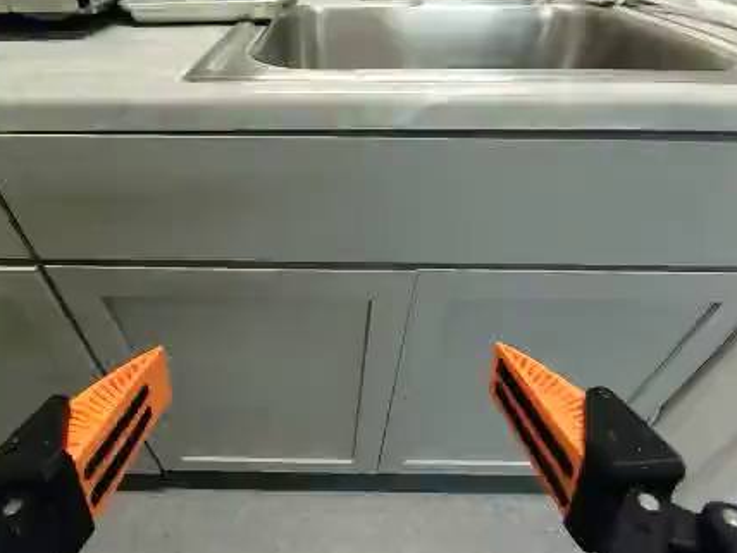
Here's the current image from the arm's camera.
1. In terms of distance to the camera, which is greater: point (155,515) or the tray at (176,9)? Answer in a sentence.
From the camera's viewpoint, the farther of point (155,515) and the tray at (176,9) is point (155,515).
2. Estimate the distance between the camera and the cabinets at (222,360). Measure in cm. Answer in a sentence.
The cabinets at (222,360) have a depth from the camera of 61.7 cm.
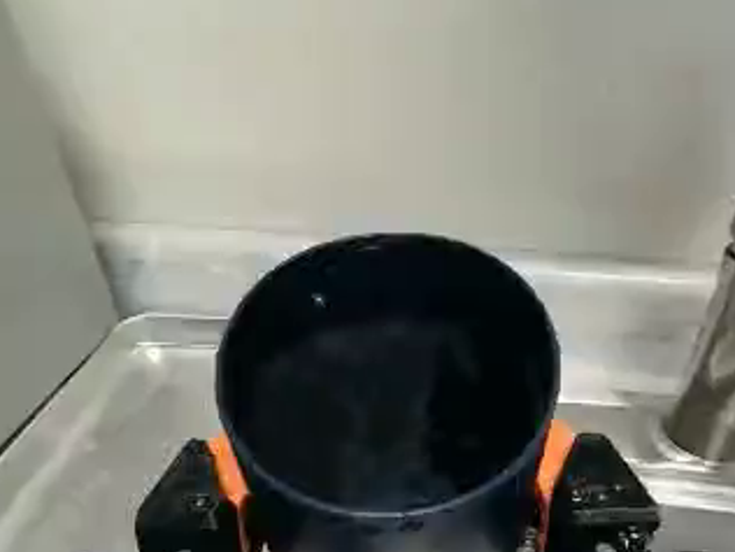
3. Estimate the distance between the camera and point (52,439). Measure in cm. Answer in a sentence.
Point (52,439) has a depth from the camera of 42.0 cm.
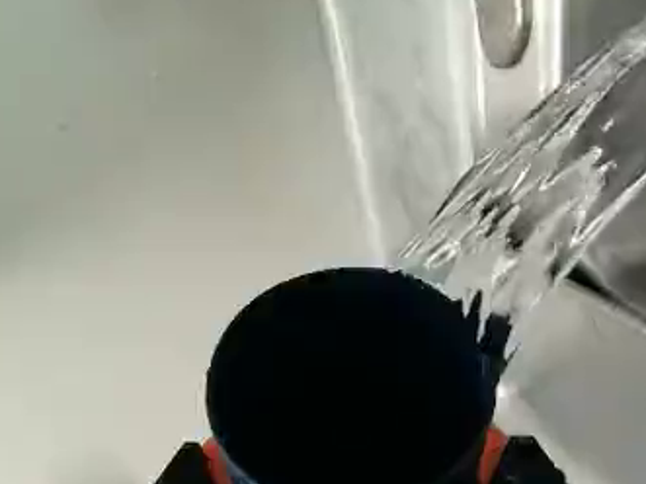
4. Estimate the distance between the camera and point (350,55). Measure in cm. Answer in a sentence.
Point (350,55) has a depth from the camera of 39.8 cm.
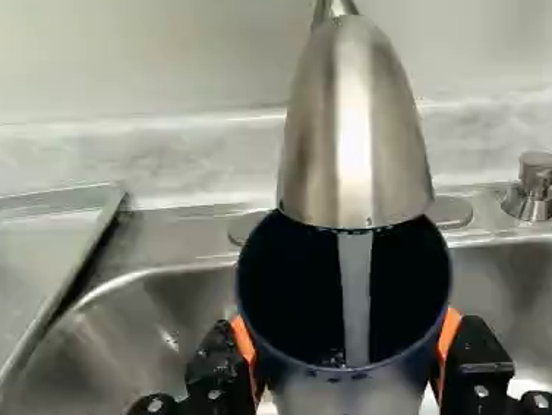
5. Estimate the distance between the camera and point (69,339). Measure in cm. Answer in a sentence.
Point (69,339) has a depth from the camera of 32.8 cm.
